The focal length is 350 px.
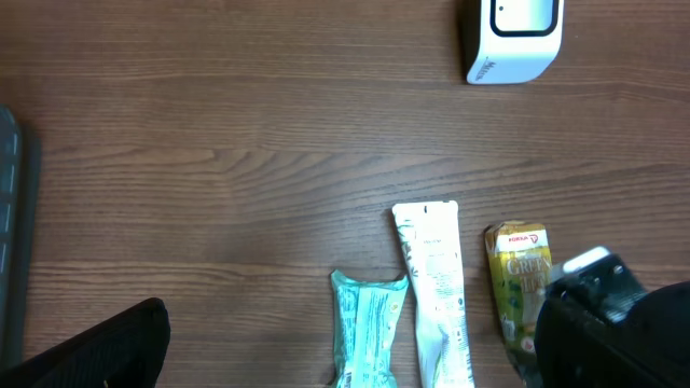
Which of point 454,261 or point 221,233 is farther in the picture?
point 221,233

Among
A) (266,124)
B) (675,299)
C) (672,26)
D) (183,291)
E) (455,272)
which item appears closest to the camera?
(675,299)

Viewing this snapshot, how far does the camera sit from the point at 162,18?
1.329 feet

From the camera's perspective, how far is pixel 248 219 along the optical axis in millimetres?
375

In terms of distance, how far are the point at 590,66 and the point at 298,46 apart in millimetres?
361

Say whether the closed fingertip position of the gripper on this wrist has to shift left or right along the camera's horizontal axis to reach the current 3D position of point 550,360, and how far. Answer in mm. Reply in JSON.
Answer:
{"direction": "right", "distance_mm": 48}

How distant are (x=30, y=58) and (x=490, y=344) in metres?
0.59

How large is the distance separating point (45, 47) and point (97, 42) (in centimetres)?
5.6

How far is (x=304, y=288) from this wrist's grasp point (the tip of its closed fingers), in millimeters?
283

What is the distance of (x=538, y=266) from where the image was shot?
33.3 cm

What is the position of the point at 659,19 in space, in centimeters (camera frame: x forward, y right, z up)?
(44.8, 40.2, 22.7)

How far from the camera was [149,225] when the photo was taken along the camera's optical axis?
367 millimetres

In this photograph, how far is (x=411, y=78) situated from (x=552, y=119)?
177 mm

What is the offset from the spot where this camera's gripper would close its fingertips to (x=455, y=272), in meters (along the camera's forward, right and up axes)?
(0.240, 0.104, -0.040)

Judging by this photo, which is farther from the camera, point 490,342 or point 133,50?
point 133,50

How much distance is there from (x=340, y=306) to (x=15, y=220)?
337 mm

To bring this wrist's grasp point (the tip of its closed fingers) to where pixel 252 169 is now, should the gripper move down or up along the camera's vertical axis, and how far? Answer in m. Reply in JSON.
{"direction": "up", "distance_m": 0.062}

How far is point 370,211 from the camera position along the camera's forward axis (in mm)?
384

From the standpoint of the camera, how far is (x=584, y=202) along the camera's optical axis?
1.320 ft

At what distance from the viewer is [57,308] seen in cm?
35.0

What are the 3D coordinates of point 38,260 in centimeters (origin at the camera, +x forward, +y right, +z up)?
(35.6, -31.8, -6.7)

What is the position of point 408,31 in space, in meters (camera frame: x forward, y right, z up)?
(0.423, 0.073, 0.198)

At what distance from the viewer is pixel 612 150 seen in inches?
16.35

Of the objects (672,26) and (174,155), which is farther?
(672,26)

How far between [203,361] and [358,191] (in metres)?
0.24

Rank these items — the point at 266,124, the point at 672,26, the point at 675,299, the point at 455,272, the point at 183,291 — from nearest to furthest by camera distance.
the point at 675,299, the point at 455,272, the point at 183,291, the point at 266,124, the point at 672,26

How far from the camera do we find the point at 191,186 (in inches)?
14.82
